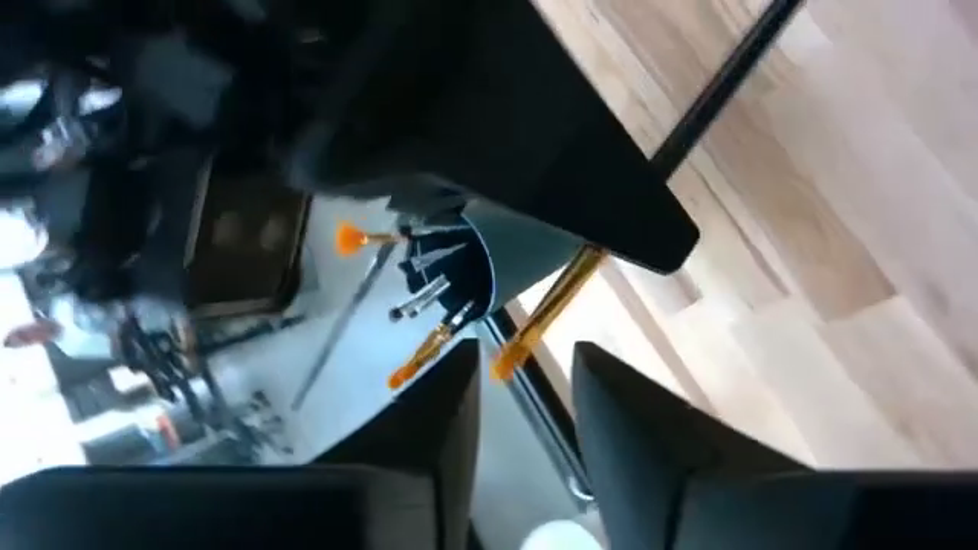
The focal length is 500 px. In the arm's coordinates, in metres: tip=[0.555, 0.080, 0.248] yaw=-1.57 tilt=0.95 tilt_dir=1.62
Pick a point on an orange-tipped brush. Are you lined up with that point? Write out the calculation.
Orange-tipped brush: at (355, 239)
Where the gripper would land if lowered vertically: (898, 217)
Error right in the picture: about -0.239 m
Error up in the picture: about -0.039 m
Picture right, in the arm's axes = (cos(yaw), sin(yaw)) = (cos(-1.57), sin(-1.57)) = (0.001, -1.000)
Picture up, in the arm's axes = (-sin(yaw), cos(yaw)) = (1.000, 0.001)
Move = error right * picture right + error up * picture up = -0.239 * (0.001, -1.000) + (-0.039) * (1.000, 0.001) = (-0.039, 0.239) m
Target = tip + move = (0.555, 0.080) + (-0.039, 0.239) = (0.516, 0.319) m
Distance to move = sqrt((-0.039)^2 + 0.239^2) = 0.242 m
Lined up (within 0.02 m)? 0.242 >= 0.02, so no
